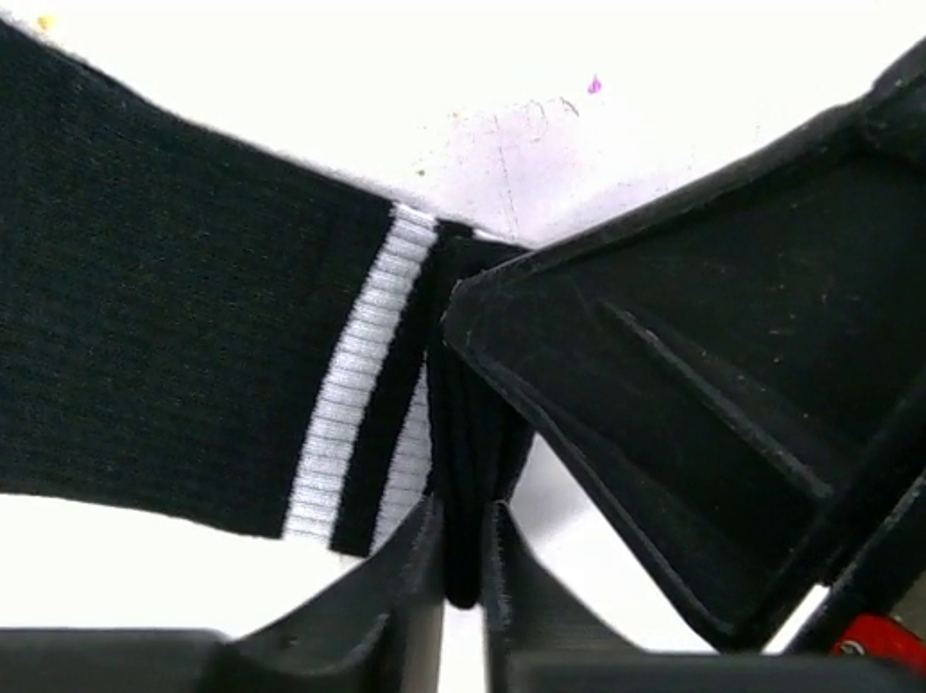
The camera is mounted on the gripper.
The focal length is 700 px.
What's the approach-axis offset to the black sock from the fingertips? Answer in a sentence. For the fingertips to be even with the black sock, the arm must advance 1.6 cm.
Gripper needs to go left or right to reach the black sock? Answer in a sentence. In this image, the black sock sits on the gripper's left.
